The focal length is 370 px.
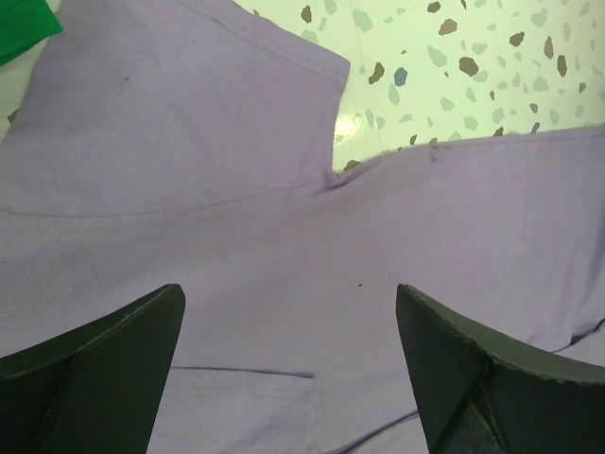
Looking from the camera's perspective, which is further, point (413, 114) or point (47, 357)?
point (413, 114)

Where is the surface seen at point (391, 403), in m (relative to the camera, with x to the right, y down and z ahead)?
(0.075, 0.155, 0.328)

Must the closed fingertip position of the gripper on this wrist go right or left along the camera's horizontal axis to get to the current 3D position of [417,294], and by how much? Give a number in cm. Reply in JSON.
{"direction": "right", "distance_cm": 4.6}

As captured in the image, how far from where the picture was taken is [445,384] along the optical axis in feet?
0.317

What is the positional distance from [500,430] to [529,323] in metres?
0.360

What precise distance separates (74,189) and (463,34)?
1.098 feet

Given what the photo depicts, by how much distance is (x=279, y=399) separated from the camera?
295 mm

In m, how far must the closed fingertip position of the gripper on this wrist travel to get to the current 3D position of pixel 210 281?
0.139

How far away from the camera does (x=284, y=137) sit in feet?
0.917

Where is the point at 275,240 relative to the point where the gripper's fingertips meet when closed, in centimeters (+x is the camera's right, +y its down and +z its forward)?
(-1.7, -1.6, 13.5)

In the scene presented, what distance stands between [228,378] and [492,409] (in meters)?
0.242

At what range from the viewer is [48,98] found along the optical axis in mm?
231

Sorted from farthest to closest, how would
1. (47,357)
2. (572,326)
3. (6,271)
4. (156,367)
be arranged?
(572,326), (6,271), (156,367), (47,357)

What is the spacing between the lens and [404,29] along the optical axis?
0.993 feet

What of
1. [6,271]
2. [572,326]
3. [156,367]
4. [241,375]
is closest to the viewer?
[156,367]

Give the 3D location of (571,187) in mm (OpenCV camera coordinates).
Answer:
(270, -44, 375)

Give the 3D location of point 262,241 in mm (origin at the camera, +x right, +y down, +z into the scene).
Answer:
(-35, 9, 280)

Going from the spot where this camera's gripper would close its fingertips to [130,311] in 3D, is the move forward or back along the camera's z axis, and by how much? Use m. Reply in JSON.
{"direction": "back", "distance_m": 0.040}

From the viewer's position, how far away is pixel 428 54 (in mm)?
312

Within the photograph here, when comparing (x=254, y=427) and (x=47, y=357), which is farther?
(x=254, y=427)

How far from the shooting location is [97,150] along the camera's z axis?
0.242 metres

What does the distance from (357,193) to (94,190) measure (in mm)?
191

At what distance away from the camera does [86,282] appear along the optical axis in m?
0.246

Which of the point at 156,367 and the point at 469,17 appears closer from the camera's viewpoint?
the point at 156,367

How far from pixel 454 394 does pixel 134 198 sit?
231mm

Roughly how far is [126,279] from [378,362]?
215 mm

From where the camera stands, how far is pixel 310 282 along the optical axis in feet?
0.966
